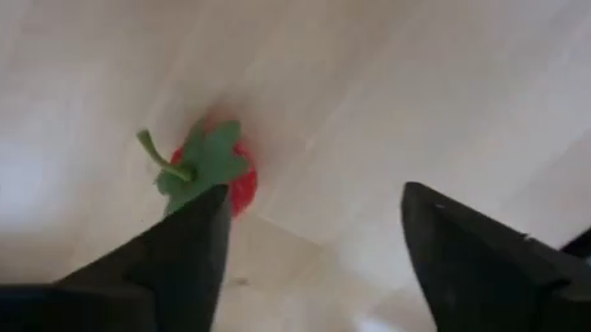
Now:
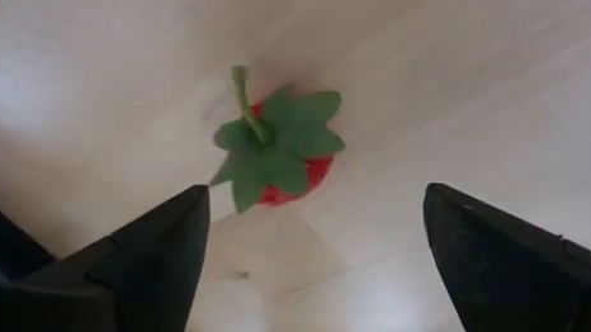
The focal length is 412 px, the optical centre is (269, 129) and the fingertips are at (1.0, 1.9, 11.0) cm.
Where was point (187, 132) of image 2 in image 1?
[140, 184]
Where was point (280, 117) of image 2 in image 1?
[197, 155]
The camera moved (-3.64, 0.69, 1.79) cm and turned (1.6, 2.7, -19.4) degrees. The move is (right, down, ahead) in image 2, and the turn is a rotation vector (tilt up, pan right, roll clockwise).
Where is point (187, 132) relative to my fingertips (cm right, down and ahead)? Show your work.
Match in image 1: (140, 184)
Lens distortion: small
Corrected for the turn = (140, 184) rotated by (-1.6, -2.7, 19.4) degrees = (105, 146)
Parallax in x = 105 - 187 = -82 px
Pixels from centre = 105 - 269 = -164 px
Depth = (focal length * move right - pixels from centre * move ahead) / parallax = (412 * (-3.64) - (-164) * 1.79) / (-82) = (-1499.68 - (-293.56)) / (-82) = -1206.12 / (-82) = 14.7 cm
Right of the camera = (x - centre x) * depth / focal length = (187 - 269) * 14.7 / 412 = -2.9 cm
Down from the camera = (y - centre y) * depth / focal length = (132 - 129) * 14.7 / 412 = 0.1 cm
From the fingertips = (right, down, depth) - fingertips = (-2.9, 0.1, 14.7) - (1.0, 1.9, 11.0) = (-3.9, -1.8, 3.7) cm
Between the fingers? no
